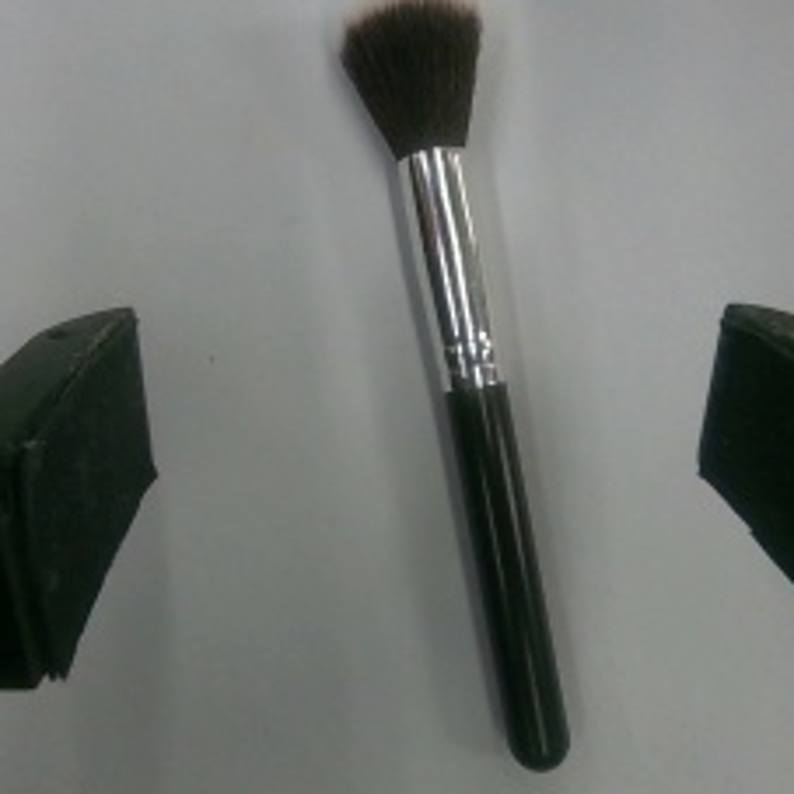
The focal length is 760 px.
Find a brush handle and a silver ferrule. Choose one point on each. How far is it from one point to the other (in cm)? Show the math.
Brush handle: pixel (505, 554), depth ≈ 13.9 cm
Silver ferrule: pixel (431, 190), depth ≈ 14.7 cm
Offset across the image ≈ 7.0 cm
Depth offset = 14.7 − 13.9 = 0.8 cm
Total distance = √(offset across the image² + depth offset²) = √(7.0² + 0.8²) = 7.0 cm
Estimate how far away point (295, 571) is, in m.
0.148
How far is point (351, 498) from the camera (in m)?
0.149
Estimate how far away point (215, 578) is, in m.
0.148
